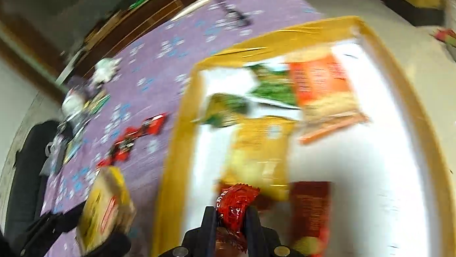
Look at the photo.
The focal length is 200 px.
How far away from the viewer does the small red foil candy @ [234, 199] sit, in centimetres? It's roughly 11.8 centimetres from the lens.
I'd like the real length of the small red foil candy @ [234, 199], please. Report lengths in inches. About 1.1 inches, I think.
